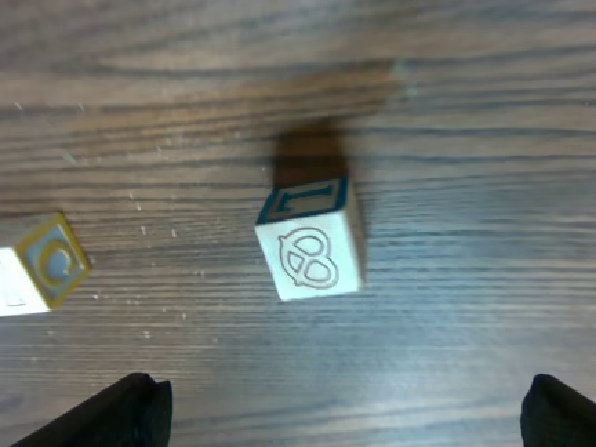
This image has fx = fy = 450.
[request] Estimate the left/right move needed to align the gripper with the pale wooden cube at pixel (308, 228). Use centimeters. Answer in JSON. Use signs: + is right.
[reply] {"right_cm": -0.6}
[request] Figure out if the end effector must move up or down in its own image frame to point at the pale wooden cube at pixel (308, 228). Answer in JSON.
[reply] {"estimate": "up"}
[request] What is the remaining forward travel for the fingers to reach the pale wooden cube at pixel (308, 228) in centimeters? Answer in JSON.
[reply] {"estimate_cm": 5.5}
